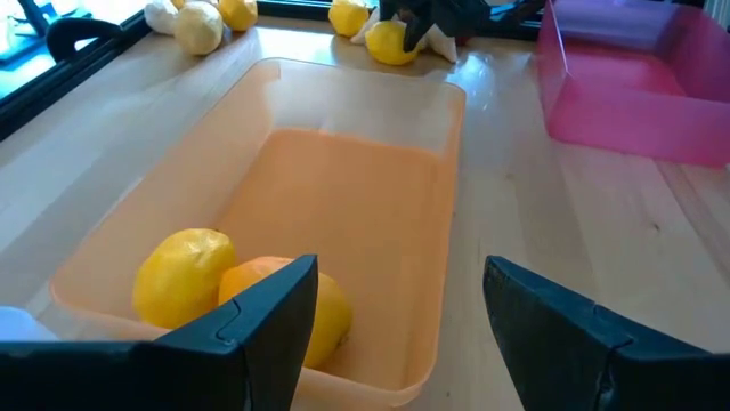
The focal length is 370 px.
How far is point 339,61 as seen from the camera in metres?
0.469

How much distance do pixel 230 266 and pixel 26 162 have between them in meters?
0.261

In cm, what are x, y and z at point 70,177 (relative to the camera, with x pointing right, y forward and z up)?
(-25.7, 31.6, 2.7)

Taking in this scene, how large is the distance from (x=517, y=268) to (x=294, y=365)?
2.37 inches

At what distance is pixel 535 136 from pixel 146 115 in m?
0.399

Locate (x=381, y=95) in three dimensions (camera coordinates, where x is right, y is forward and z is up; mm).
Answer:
(12, 342, 105)

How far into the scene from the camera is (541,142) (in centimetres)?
36.7

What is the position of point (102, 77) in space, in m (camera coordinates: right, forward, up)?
(-0.312, 0.428, 0.155)

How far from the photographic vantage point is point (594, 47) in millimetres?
515

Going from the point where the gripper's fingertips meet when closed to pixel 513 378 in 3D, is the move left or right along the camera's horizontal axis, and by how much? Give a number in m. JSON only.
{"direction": "right", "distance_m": 0.025}

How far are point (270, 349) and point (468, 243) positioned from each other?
0.748 feet

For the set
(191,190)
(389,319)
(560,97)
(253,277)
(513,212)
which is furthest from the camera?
(560,97)

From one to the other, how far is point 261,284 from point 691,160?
0.421 metres

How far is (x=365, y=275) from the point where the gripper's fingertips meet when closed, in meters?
0.149

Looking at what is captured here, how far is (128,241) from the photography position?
220 mm

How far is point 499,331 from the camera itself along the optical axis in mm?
95

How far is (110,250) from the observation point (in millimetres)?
210

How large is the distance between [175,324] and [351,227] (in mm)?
135

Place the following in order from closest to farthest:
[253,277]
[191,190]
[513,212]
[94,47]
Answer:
[253,277] < [191,190] < [513,212] < [94,47]

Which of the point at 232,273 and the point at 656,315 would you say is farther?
the point at 656,315

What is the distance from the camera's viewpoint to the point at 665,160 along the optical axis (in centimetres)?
35.0

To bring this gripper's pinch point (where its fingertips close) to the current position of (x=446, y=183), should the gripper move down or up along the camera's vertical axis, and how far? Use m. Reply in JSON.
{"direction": "up", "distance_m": 0.040}

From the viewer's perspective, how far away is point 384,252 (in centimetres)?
26.9

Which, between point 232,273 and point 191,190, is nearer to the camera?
point 232,273

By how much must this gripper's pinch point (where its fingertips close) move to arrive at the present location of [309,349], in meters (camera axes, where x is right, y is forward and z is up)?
(-0.038, 0.069, -0.049)

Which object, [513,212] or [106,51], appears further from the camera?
[106,51]

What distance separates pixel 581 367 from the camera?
6.4cm
